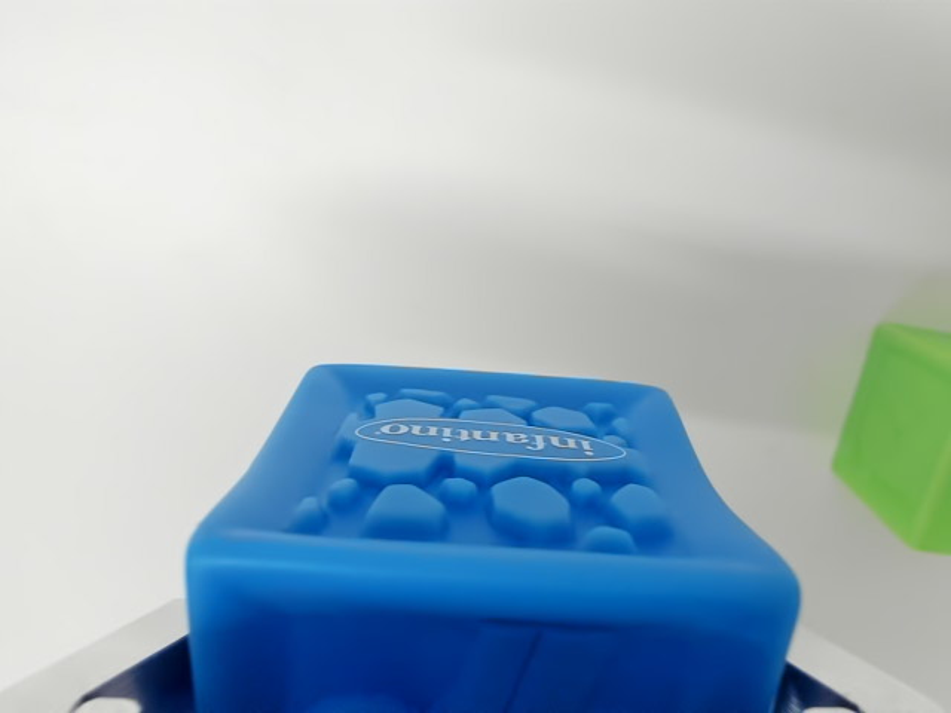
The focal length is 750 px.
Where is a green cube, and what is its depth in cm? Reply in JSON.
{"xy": [893, 459], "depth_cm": 22.6}
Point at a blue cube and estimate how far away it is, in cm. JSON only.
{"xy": [440, 541], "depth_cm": 7.5}
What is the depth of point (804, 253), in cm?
23.9
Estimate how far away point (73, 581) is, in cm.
27.3
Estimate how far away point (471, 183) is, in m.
0.234
